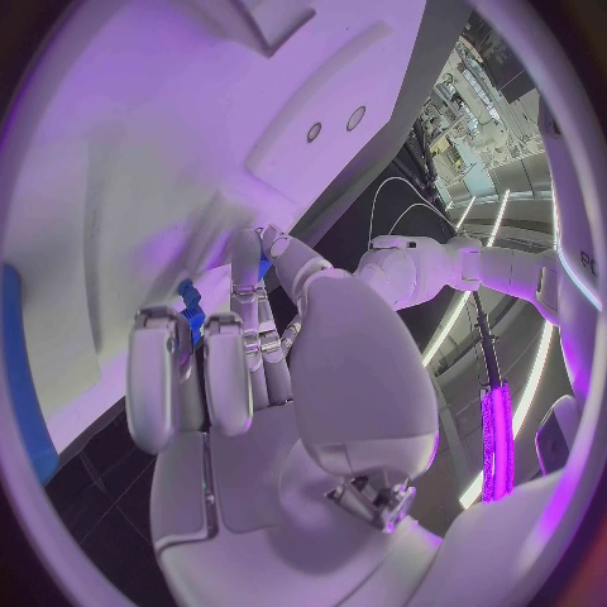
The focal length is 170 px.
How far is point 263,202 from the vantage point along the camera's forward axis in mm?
124

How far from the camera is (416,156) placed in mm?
488

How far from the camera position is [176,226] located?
74mm

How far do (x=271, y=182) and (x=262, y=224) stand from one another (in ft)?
0.144

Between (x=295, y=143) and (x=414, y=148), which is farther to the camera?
(x=414, y=148)

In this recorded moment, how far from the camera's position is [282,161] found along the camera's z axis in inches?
3.66

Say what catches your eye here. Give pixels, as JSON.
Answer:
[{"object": "board", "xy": [152, 152]}]

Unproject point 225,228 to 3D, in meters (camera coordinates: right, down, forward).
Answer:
(-0.048, -0.040, 0.103)

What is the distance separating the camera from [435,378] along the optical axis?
2224 millimetres

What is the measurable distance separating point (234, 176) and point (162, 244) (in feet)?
0.164

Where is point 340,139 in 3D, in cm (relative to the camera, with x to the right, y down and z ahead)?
(3.7, -11.5, 12.1)

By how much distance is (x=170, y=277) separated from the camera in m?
0.097

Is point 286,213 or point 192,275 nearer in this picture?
point 192,275

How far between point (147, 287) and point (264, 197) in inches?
3.83

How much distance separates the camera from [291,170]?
109mm

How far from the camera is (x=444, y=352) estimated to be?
2.310 m

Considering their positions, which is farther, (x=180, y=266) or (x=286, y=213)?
(x=286, y=213)

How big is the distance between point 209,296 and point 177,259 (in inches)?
3.73
